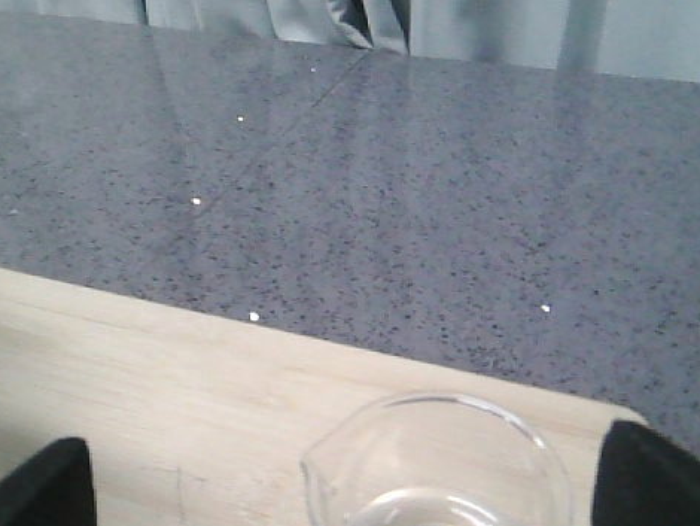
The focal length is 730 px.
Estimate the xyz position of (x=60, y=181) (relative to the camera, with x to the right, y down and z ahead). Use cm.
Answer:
(-15.9, -4.5, 40.3)

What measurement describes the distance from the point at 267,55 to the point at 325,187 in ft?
0.66

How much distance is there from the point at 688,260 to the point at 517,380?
11.4 cm

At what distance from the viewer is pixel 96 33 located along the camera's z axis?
0.60 metres

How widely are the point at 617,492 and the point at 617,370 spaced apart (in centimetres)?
17.1

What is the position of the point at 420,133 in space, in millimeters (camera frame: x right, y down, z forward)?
(42, -77, 435)

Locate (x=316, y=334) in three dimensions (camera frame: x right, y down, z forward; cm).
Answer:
(-1.3, 2.9, 29.1)

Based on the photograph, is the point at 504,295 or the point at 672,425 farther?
the point at 504,295

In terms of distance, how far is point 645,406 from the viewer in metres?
0.25

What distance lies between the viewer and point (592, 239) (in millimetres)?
339

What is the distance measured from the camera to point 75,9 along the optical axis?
637 mm

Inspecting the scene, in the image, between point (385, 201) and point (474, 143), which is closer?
point (385, 201)

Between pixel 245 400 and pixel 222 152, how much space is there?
22.0 cm

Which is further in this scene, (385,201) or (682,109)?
(682,109)

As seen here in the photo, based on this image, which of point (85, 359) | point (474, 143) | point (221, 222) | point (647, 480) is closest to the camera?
point (647, 480)

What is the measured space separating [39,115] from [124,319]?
0.854 feet

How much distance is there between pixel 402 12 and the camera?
53.0 cm

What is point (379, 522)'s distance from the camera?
0.16m

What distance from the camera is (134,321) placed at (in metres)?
0.27

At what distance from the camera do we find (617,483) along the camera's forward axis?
10.7cm

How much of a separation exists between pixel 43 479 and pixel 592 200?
32.0 cm

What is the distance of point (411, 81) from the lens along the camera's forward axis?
1.634 feet

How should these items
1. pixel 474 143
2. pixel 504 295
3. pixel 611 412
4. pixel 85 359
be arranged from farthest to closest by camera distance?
pixel 474 143
pixel 504 295
pixel 85 359
pixel 611 412
